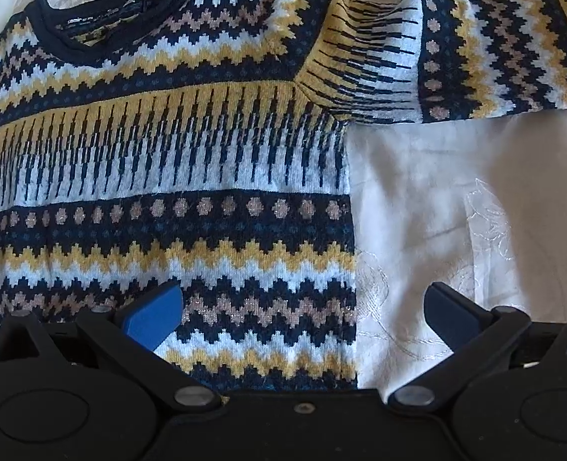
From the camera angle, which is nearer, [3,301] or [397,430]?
[397,430]

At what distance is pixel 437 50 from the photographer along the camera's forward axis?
0.249 meters

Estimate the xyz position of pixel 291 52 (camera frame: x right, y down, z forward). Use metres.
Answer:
(0.005, -0.130, 0.254)

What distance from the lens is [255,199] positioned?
0.786ft

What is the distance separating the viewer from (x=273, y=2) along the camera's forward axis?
0.863 feet

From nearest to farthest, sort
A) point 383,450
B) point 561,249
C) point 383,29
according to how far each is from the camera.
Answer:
point 383,450 < point 561,249 < point 383,29

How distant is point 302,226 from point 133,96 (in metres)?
0.166

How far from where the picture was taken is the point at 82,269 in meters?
0.244

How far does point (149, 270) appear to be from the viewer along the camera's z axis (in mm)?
239

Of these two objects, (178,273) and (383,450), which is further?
(178,273)

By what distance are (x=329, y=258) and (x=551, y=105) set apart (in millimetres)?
196

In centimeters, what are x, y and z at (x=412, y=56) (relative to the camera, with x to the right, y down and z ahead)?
(9.6, -13.0, 24.7)

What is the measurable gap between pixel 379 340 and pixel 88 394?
209 millimetres

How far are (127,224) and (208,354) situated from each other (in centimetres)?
10.3

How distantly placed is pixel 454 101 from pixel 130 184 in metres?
0.236

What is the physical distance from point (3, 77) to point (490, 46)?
44.8cm

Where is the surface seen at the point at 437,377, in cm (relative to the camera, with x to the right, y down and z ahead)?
(2.8, 2.8, 6.3)

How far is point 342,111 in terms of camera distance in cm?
24.1

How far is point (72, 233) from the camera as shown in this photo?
248 millimetres

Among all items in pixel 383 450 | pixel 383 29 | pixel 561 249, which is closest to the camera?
pixel 383 450

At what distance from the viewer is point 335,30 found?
0.840 ft

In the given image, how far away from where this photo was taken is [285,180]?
24.2 centimetres
